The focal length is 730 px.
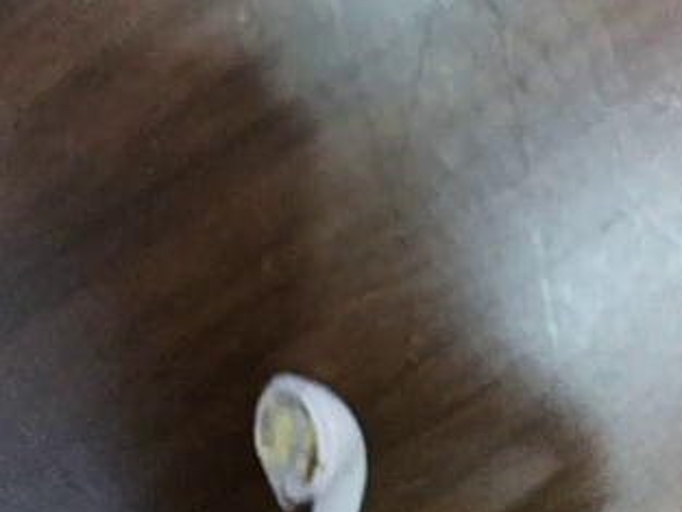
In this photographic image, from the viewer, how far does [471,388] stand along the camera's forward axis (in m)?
0.100

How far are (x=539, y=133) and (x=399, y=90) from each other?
0.064 ft

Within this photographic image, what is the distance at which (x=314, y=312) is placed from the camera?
96mm

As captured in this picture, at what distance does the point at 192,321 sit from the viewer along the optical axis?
0.311 feet

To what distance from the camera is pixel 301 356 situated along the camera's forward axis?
0.097 metres

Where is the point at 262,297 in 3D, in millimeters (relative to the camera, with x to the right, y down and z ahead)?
(-10, 5, 95)

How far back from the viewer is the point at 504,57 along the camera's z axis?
3.53 inches

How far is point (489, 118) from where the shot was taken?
92mm

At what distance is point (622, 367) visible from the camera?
102 millimetres

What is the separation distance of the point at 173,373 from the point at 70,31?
0.046m

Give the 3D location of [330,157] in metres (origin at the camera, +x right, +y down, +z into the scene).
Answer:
(-0.001, -0.012, 0.091)

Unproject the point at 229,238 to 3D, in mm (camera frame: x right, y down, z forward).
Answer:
(-14, -2, 93)

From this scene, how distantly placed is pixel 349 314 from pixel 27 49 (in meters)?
0.054

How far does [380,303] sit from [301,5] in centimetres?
3.9

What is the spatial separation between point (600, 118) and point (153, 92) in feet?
0.191

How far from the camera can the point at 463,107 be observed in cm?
9.1

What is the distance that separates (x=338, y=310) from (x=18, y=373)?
0.045m

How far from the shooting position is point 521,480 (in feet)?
0.343
